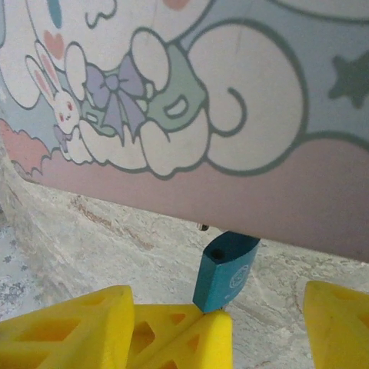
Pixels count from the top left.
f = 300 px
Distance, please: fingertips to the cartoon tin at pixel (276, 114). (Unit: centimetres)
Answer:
6.6
